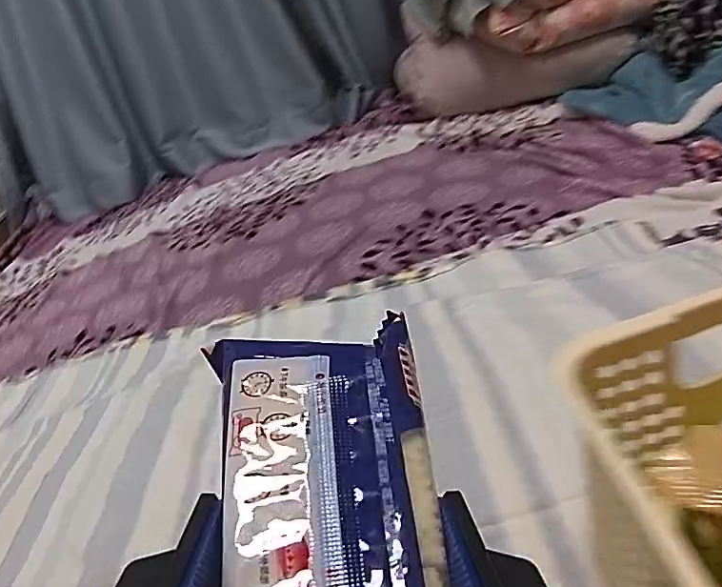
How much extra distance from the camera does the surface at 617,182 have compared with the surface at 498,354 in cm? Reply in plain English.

How much farther the surface at 617,182 is than the surface at 498,354 from the camera: 40.1 centimetres.

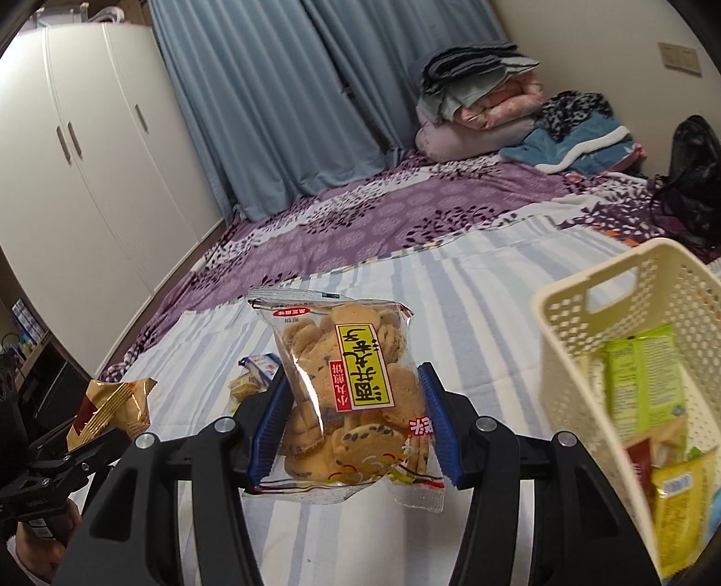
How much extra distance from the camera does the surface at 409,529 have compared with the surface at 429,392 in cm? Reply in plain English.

How much farther the surface at 409,529 is than the surface at 429,392 from the camera: 7.0 centimetres.

